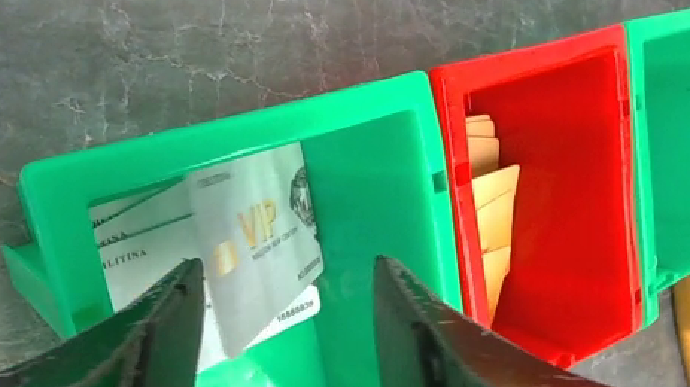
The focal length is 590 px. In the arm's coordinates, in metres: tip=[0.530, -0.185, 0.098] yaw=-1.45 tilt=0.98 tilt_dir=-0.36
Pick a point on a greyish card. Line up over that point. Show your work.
Greyish card: pixel (257, 228)
Where the gripper would land: (188, 252)
Gap right in the picture ~ 0.026 m
Gap up in the picture ~ 0.007 m
Picture right, in the arm's axes = (cos(yaw), sin(yaw)) = (cos(-1.45), sin(-1.45)) = (0.121, -0.993)
Picture up, in the arm's axes = (-sin(yaw), cos(yaw)) = (0.993, 0.121)
Move = gap right * picture right + gap up * picture up = 0.026 * (0.121, -0.993) + 0.007 * (0.993, 0.121) = (0.010, -0.025) m
Goal = tip + move = (0.530, -0.185) + (0.010, -0.025) = (0.540, -0.210) m
Distance to move = sqrt(0.010**2 + (-0.025)**2) = 0.027 m
Lined up before moving (within 0.02 m)? 0.027 >= 0.02, so no
